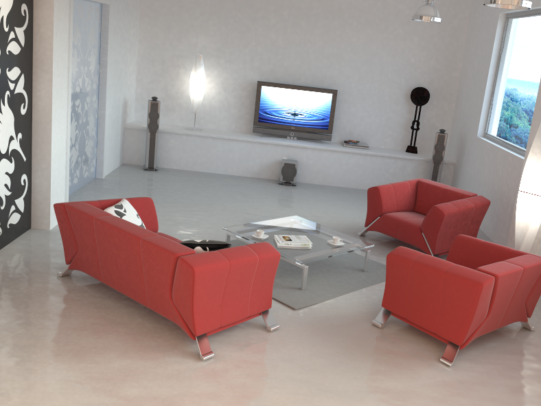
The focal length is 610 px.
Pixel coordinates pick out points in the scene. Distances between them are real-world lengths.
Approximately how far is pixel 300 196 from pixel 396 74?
9.46 ft

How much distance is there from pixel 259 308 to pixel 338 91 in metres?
6.35

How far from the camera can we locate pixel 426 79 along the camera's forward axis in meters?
10.3

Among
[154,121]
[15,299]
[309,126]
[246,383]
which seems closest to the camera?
[246,383]

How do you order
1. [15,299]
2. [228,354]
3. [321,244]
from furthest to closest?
[321,244] > [15,299] > [228,354]

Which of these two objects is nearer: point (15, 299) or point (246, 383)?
point (246, 383)

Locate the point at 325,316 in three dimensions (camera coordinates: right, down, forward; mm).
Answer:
(475, 971, 5217)

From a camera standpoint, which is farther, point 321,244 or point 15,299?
point 321,244

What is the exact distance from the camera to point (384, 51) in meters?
10.2

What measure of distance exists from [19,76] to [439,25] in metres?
6.91

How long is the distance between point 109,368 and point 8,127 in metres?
2.87

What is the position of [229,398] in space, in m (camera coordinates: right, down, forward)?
(-0.26, 1.24, 3.90)

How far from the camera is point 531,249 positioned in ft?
21.5

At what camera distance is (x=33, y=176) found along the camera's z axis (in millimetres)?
6528

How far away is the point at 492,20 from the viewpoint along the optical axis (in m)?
8.87

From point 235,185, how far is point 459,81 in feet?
14.0

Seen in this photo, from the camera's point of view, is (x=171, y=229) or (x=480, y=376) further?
(x=171, y=229)

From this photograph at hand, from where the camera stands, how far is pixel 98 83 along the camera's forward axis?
28.7 feet

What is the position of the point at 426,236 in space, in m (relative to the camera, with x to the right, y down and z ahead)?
(1.75, 0.38, 6.74)

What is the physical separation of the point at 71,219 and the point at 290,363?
216 centimetres

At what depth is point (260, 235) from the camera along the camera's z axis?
20.2 ft

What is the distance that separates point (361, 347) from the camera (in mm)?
4731

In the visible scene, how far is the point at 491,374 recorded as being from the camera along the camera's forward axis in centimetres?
451
